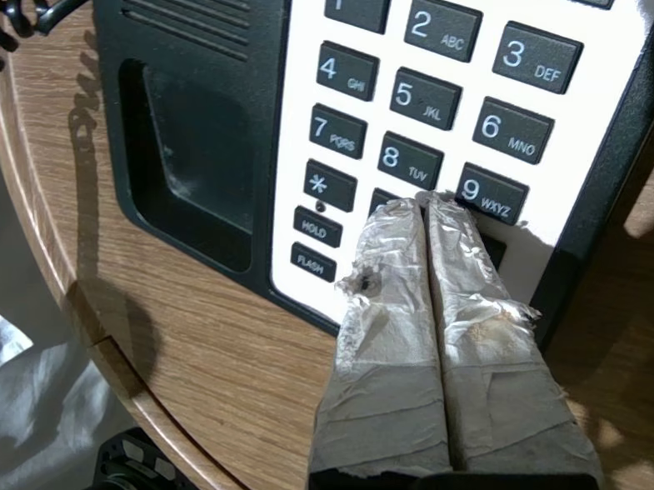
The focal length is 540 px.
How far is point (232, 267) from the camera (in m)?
0.169
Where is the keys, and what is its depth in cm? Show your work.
Position in the image: (415, 81)
Edge pixels: (393, 88), (455, 109)
Span in pixels = sqrt((455 - 393)^2 + (109 - 88)^2) = 65 px
Physical span ≈ 1.4 cm
Depth = focal length * physical span / span in pixels = 540 * 1.4 / 65 = 11.6 cm
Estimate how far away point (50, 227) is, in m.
0.254
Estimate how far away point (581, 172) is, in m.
0.106
